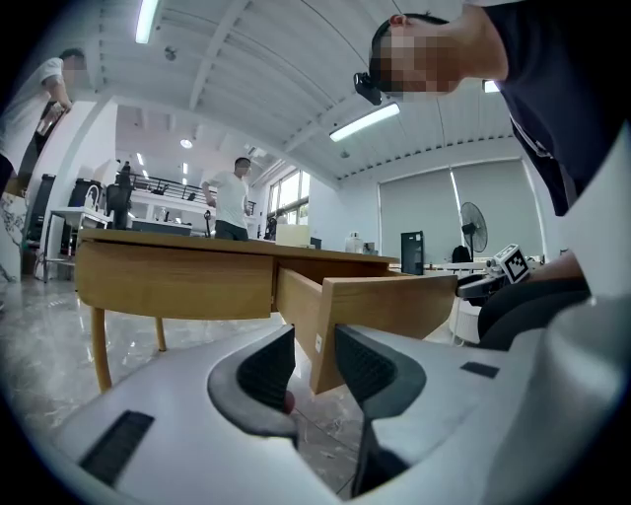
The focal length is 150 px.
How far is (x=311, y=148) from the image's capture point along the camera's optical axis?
114.72 inches

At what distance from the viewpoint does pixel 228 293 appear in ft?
0.76

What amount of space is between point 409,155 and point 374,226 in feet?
6.28

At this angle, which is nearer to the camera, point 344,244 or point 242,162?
point 242,162

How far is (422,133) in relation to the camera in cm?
204.9

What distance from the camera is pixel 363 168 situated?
3.51 metres

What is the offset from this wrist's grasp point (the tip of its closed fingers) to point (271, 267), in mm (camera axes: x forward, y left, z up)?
(157, 87, 26)

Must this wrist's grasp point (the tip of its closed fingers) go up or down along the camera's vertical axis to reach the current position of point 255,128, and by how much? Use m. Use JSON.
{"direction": "up", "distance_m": 2.421}

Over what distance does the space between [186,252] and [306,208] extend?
5363mm

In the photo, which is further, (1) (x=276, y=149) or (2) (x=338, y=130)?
(1) (x=276, y=149)

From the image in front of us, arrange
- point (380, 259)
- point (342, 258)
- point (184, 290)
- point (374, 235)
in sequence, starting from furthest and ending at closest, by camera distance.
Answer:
point (374, 235) > point (380, 259) > point (342, 258) > point (184, 290)

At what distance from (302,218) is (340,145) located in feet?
9.79

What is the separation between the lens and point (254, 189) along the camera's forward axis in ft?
22.36

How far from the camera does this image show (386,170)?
3.21 metres

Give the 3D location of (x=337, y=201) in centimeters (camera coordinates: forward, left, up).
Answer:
(423.0, -66.8, 150.1)

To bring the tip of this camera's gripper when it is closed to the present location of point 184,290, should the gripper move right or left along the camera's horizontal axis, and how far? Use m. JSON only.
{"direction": "left", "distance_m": 0.221}

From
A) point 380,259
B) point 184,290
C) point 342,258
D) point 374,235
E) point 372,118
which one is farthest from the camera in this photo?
point 374,235

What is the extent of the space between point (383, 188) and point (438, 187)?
4.347 feet

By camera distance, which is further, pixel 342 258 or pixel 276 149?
pixel 276 149

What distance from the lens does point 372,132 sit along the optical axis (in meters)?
2.31

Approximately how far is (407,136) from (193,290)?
3713mm

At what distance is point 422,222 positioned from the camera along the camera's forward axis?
9.291 ft

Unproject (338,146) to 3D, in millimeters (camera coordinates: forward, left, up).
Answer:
(2800, -511, 2289)

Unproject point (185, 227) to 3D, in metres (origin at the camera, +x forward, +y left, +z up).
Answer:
(1.392, 1.482, 0.292)

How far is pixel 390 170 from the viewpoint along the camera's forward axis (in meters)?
3.14

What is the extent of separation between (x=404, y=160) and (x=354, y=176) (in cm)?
139.1

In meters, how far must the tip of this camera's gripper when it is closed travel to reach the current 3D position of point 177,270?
0.24
